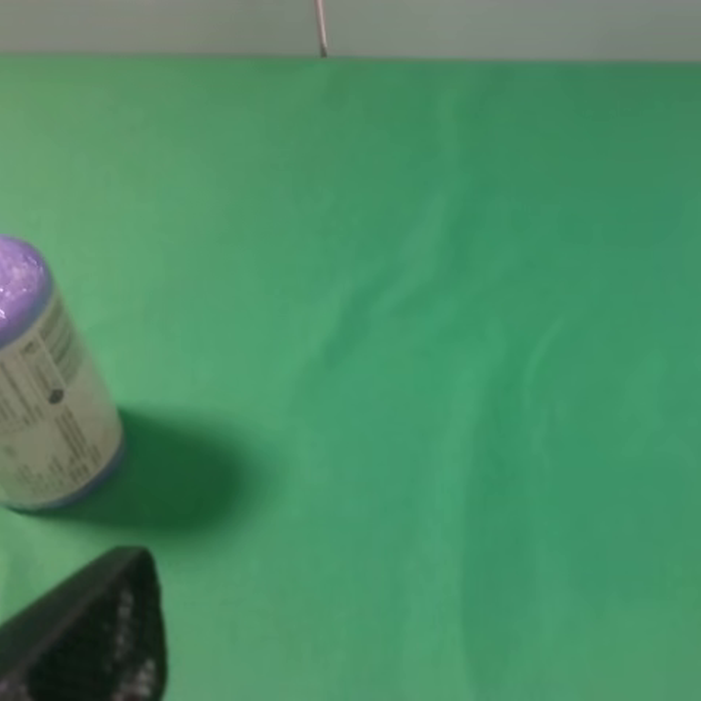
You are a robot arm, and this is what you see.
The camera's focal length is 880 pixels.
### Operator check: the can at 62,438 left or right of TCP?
left

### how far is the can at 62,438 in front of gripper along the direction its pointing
22.8 cm

